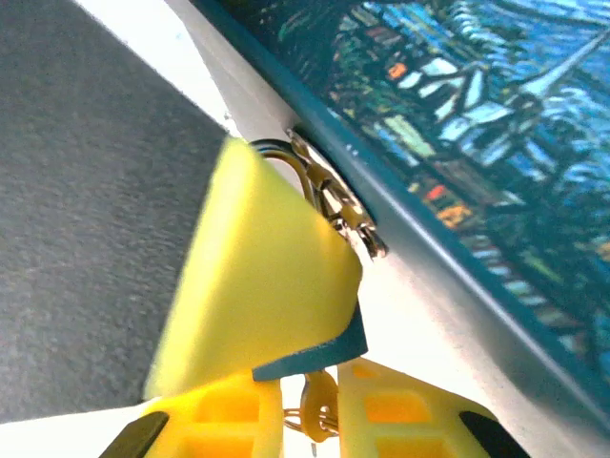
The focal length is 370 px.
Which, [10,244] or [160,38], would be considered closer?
[10,244]

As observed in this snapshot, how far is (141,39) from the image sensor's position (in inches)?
8.97

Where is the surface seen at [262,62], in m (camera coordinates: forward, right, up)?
(0.075, -0.009, 0.035)

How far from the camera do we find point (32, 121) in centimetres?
4.3

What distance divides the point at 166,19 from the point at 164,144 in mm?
222

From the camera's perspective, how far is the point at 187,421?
0.06 metres

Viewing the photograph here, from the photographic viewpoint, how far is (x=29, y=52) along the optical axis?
0.140 ft

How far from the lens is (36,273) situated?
1.71 inches

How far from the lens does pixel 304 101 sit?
0.07 m

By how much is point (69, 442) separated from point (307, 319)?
0.23 meters

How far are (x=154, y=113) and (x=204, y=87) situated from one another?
7.05 inches

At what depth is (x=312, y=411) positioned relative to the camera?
3.13 inches

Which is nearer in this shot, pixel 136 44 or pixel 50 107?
pixel 50 107

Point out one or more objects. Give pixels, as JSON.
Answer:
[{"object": "key", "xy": [334, 204]}]

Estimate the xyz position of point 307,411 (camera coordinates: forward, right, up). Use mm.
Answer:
(79, 0, -38)

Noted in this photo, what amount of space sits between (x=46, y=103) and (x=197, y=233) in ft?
0.07

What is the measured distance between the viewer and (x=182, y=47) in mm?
216
